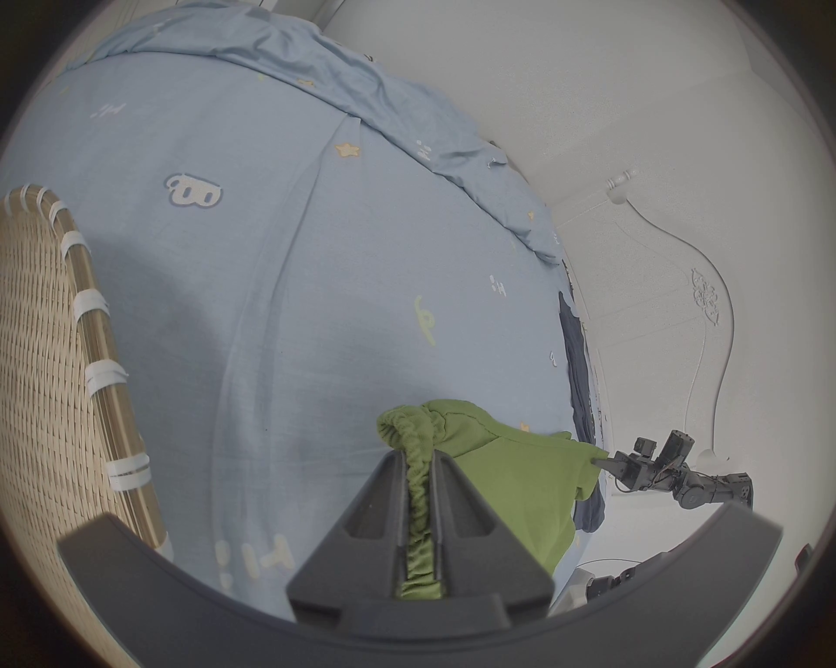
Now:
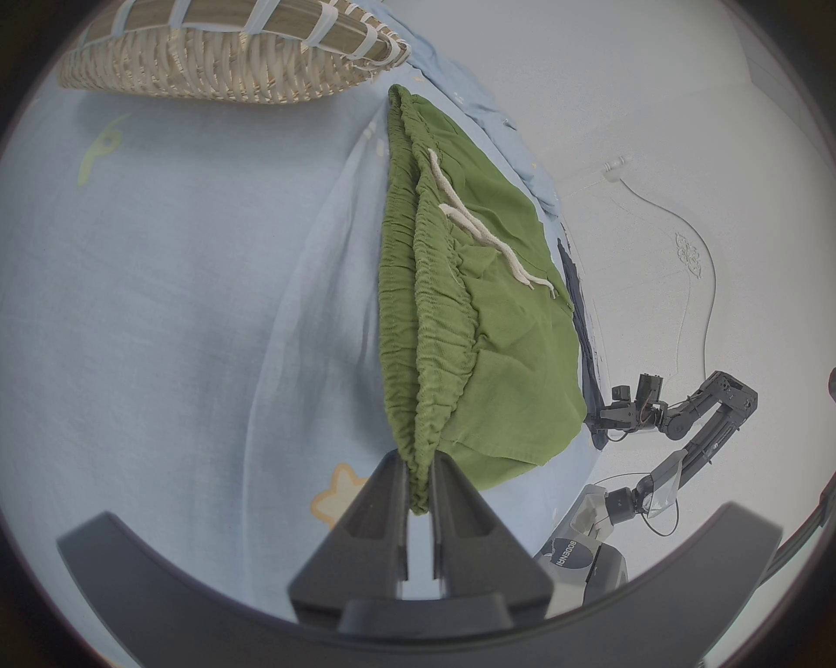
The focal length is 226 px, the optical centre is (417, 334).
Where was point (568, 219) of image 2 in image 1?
[569, 252]
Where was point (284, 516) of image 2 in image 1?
out of view
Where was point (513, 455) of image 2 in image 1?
out of view
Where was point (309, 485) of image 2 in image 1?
out of view
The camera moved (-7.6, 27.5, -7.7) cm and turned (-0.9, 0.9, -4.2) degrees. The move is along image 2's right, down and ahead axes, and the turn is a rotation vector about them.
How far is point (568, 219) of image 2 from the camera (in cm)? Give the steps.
In image 1: (569, 252)
Lens distortion: too large to triangulate
Depth ~ 104.8 cm
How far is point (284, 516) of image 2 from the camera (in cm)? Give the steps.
In image 1: out of view, so can't triangulate
Depth ~ 6.5 cm
